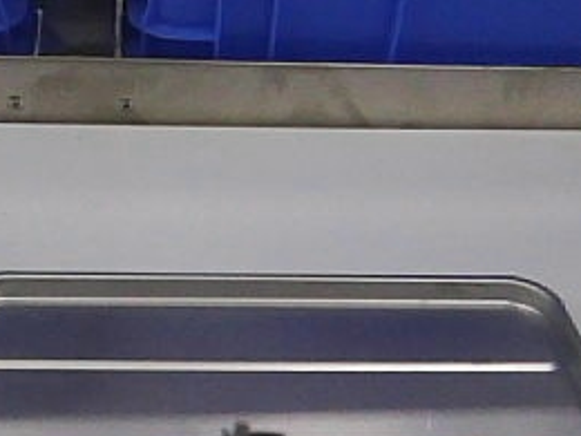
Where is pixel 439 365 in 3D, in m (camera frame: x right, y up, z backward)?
(0.055, -0.055, -0.415)

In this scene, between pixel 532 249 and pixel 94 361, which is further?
pixel 532 249

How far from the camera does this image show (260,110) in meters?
0.584

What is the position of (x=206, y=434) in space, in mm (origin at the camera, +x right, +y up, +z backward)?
(-28, -73, -369)

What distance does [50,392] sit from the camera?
1.251ft

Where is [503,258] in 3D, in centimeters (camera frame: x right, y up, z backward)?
(9.3, -1.8, -49.1)

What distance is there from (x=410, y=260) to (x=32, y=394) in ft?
0.594

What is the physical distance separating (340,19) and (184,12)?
8.1 centimetres

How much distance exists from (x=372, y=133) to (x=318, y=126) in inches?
1.13

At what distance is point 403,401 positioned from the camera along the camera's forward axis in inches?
15.54

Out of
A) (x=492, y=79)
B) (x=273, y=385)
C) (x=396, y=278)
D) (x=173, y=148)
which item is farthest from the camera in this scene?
(x=492, y=79)

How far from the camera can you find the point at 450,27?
1.911ft

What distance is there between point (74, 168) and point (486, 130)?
0.222 meters

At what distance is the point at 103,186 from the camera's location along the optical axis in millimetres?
516

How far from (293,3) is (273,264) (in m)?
0.160

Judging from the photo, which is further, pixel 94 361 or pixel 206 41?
pixel 206 41

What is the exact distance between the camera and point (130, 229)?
0.485 metres

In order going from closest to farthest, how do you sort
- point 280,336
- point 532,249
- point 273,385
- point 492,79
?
point 273,385 < point 280,336 < point 532,249 < point 492,79

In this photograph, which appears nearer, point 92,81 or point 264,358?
point 264,358

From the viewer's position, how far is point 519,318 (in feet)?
1.463

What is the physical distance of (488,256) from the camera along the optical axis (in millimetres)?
490

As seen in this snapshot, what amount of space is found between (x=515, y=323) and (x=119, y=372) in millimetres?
158

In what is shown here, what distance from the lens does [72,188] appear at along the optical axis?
511 millimetres
